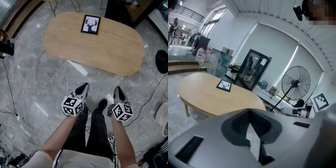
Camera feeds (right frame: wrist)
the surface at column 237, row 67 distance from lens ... 1.317m.
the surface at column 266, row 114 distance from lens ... 0.078m.
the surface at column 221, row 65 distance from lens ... 1.318m.
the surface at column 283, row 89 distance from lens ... 1.060m.
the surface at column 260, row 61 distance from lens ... 0.717m.
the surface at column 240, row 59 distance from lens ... 1.711m.
